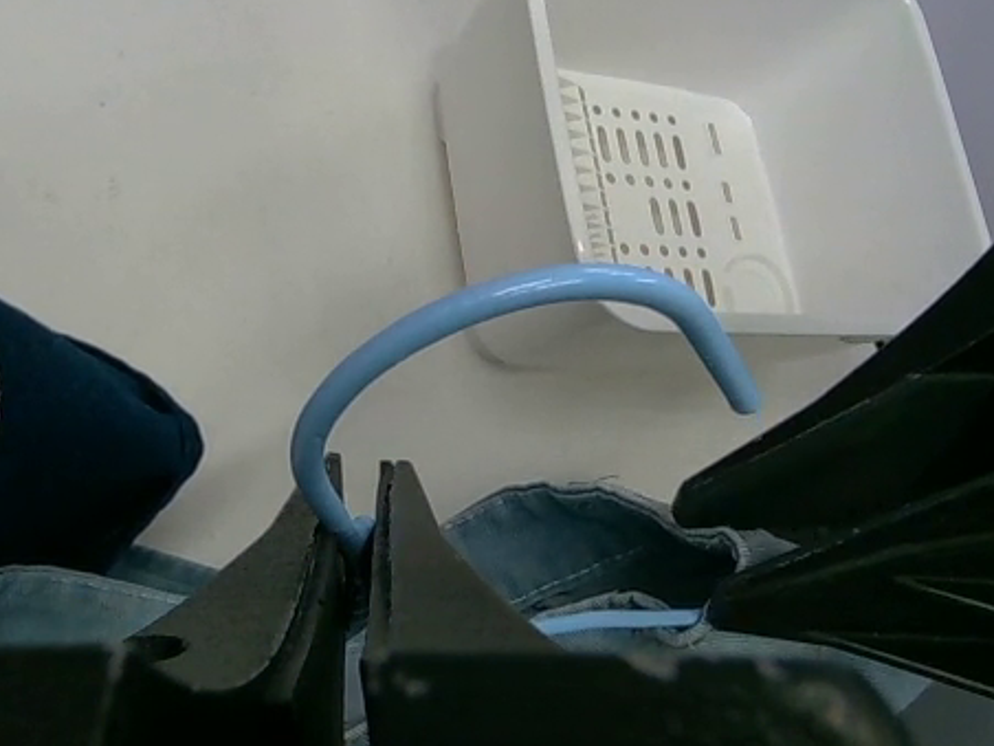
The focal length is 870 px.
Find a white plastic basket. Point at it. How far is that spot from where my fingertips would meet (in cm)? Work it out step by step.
Where the fingertips would meet: pixel (371, 479), depth ~ 14.9 cm
White plastic basket: pixel (691, 95), depth ~ 72.1 cm
Ahead = object depth - fingertip depth = 72.1 - 14.9 = 57.2 cm
Right of the fingertips ~ 24.9 cm
Down from the fingertips ~ -25.5 cm
Distance = sqrt(ahead**2 + right**2 + down**2) = sqrt(57.2**2 + 24.9**2 + (-25.5)**2) = 67.4 cm
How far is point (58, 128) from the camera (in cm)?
51.5
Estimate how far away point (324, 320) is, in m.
0.555
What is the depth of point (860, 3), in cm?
63.4
